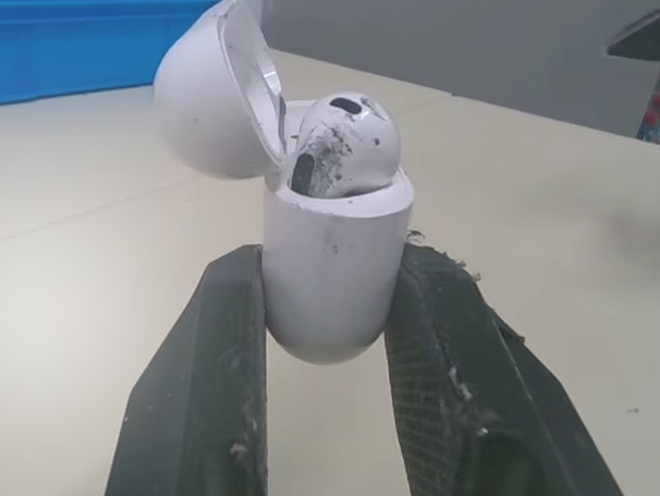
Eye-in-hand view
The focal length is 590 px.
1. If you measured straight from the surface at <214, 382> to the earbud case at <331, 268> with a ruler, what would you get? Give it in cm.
2.1
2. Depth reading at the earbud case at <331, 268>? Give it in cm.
7.6
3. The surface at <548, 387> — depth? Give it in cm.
6.7
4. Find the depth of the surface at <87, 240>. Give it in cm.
28.9
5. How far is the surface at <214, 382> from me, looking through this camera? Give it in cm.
6.3
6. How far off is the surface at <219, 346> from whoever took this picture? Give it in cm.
6.7
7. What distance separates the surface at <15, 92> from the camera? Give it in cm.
46.9
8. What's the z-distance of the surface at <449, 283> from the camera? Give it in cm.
7.8
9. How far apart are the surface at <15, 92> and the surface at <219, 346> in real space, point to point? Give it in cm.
49.6
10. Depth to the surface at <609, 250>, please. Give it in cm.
35.0
